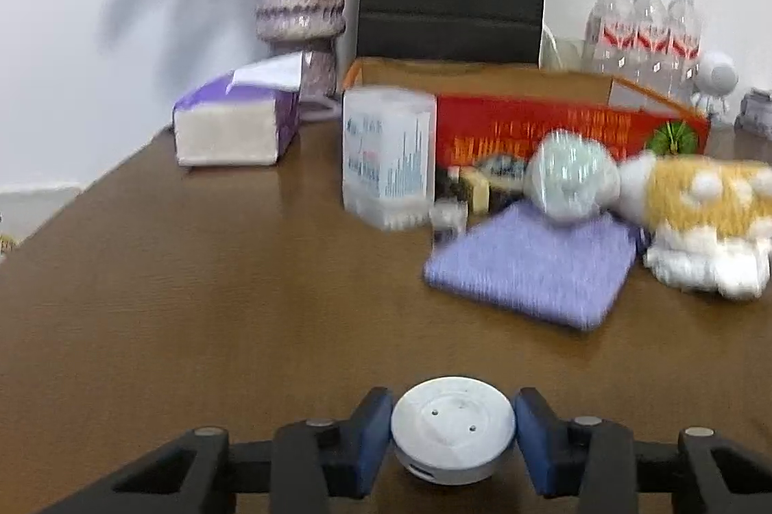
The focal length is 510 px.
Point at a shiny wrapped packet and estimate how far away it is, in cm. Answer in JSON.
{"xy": [569, 181], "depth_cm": 30.5}
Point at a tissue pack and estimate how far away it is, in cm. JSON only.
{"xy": [236, 123], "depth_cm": 41.2}
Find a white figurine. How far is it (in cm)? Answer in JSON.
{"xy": [716, 78], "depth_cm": 74.5}
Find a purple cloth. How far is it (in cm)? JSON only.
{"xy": [531, 270], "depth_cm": 26.8}
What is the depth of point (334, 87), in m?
0.718
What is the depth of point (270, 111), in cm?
41.2
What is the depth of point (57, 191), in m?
0.806
